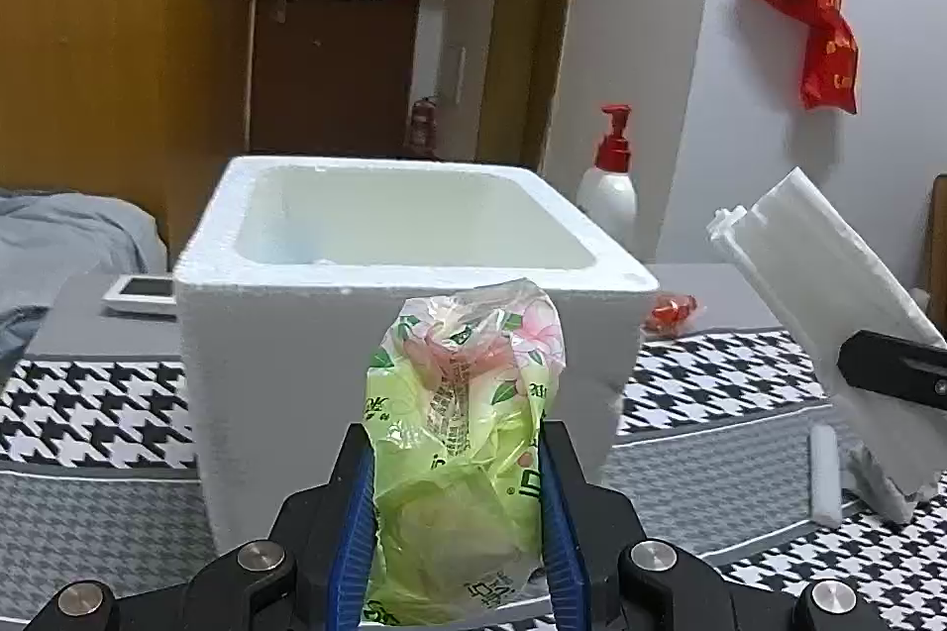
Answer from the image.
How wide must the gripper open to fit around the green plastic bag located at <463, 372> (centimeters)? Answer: Approx. 3.0 centimeters
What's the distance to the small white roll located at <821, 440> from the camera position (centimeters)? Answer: Approx. 38.7 centimeters
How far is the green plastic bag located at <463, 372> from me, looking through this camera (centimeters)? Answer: Approx. 12.5 centimeters
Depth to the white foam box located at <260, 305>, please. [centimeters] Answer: Approx. 19.2 centimeters
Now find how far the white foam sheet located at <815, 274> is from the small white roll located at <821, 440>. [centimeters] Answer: Approx. 29.3 centimeters
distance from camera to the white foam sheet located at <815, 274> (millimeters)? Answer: Approx. 173 millimeters
